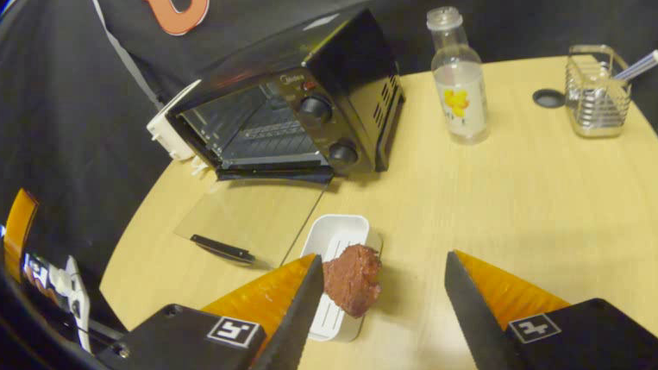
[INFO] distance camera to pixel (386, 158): 40.8cm
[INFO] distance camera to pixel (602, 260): 16.5cm
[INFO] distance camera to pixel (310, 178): 40.4cm
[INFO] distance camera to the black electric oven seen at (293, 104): 30.6cm
